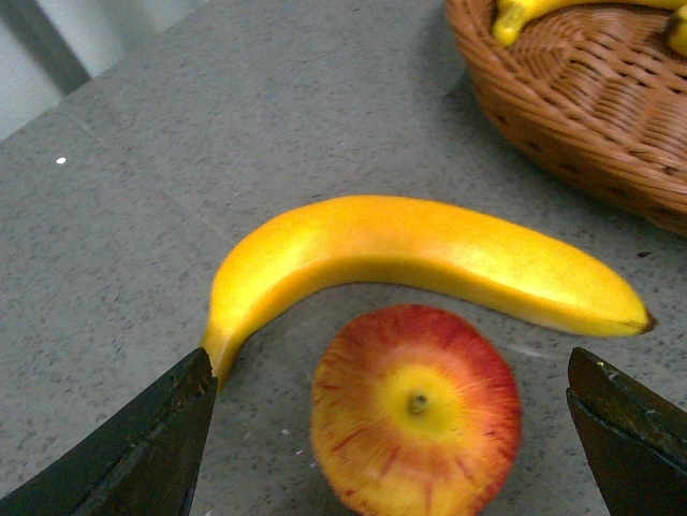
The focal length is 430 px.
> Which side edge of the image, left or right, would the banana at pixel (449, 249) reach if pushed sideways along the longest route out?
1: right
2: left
2: left
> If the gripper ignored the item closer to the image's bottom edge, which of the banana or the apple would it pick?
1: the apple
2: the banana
2: the banana
